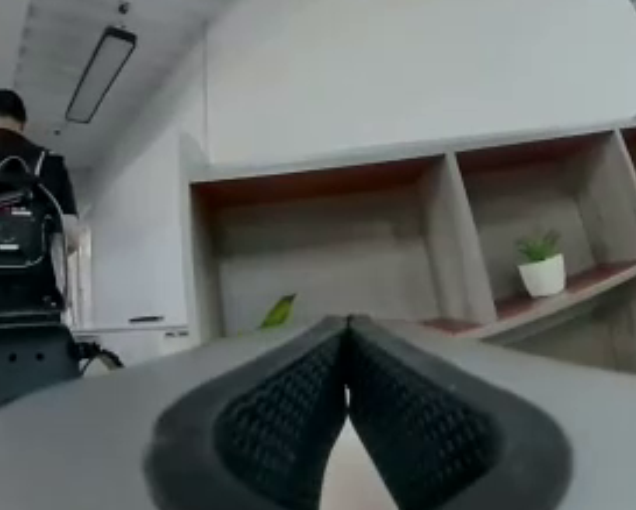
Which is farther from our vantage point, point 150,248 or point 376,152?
point 150,248

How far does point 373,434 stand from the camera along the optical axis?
4.36 inches

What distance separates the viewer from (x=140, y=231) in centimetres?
263.9

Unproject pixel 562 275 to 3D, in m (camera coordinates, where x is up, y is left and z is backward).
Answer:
(-0.047, -0.338, -0.442)

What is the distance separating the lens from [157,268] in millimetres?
2396

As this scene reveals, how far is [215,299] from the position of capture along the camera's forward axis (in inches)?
17.82

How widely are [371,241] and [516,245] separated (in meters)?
0.242

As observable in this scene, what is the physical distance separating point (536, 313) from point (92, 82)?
2627 mm

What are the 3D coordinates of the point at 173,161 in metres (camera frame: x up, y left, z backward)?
(0.589, 0.985, -2.233)

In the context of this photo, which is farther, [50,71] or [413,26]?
[50,71]

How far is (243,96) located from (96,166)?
3247 mm

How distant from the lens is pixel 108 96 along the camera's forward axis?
264.4 cm

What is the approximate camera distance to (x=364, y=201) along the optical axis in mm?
519

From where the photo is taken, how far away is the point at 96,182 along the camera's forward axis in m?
3.759

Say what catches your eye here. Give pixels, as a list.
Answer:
- backpack (5, 234)

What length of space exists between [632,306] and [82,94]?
2918mm

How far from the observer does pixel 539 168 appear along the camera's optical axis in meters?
0.544
